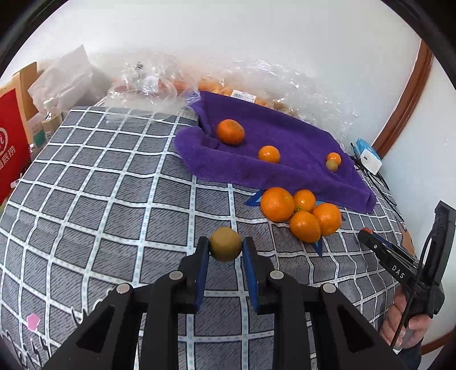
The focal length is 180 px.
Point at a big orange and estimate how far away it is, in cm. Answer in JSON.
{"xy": [304, 226], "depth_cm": 17.1}
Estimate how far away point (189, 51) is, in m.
0.34
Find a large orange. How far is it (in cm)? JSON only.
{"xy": [276, 203], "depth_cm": 17.6}
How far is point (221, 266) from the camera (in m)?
0.14
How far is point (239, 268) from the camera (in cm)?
14.5
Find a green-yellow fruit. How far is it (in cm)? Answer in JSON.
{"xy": [225, 248], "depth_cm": 11.2}
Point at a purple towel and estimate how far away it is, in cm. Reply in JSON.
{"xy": [304, 145], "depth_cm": 33.8}
